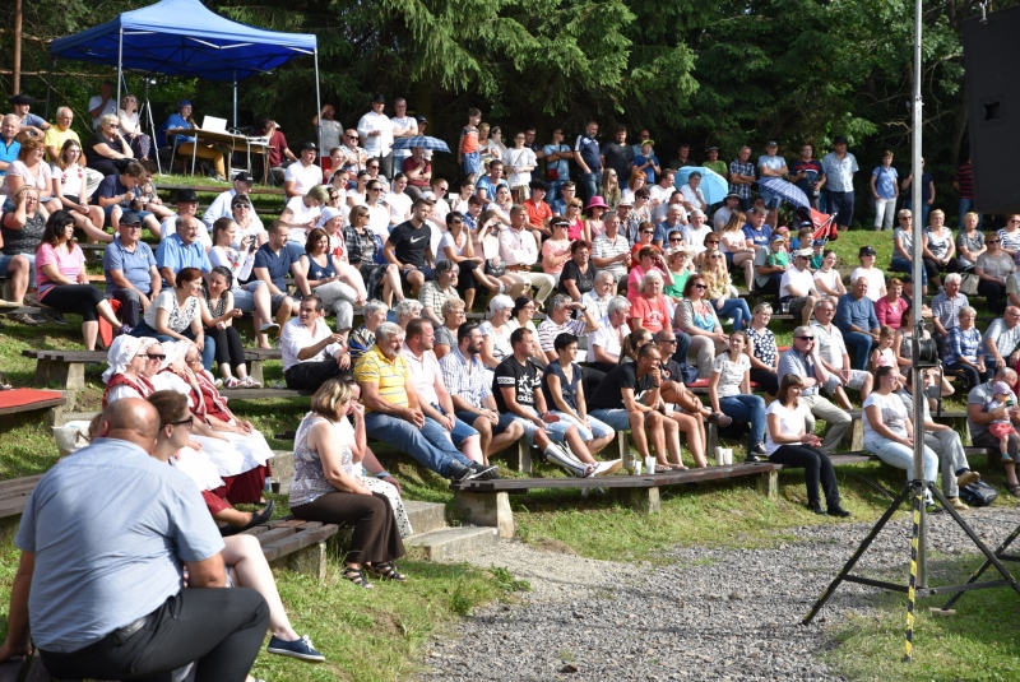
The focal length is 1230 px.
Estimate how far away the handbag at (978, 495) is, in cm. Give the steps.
Edges: (959, 494), (997, 494)
True size: about 35.2 cm
Size in the image = 997 - 959 = 38 px
Depth = focal length * true size / size in the image = 1230 * 35.2 / 38 = 1139.4 cm
